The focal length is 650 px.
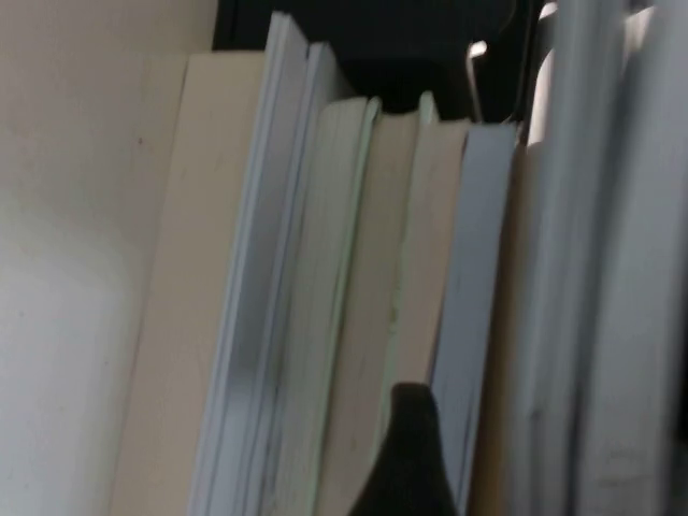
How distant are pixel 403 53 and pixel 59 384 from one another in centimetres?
13.8

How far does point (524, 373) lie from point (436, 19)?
11.0cm

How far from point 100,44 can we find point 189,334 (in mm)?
83

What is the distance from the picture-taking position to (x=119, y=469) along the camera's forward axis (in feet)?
0.640

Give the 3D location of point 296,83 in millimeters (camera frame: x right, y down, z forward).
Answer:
(-13, -53, 190)

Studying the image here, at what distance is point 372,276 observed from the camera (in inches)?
7.66

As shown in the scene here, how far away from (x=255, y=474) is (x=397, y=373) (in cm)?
5.3

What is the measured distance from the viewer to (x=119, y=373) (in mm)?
193

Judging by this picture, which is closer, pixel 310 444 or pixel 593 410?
pixel 593 410

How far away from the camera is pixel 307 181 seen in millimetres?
200

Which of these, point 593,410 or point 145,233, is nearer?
point 593,410

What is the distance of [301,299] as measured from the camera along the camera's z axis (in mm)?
200

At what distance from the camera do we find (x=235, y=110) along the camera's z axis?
0.190 meters

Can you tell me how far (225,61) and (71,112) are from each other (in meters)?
0.048

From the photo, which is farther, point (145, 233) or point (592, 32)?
point (145, 233)

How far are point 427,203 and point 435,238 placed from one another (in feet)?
0.034

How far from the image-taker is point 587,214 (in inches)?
6.25

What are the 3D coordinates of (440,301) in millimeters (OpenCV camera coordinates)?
(27, 10, 177)

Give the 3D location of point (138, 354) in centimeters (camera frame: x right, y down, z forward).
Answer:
(-6.1, 2.7, 19.7)

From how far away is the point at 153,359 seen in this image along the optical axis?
194 millimetres

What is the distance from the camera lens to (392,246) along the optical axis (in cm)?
19.2
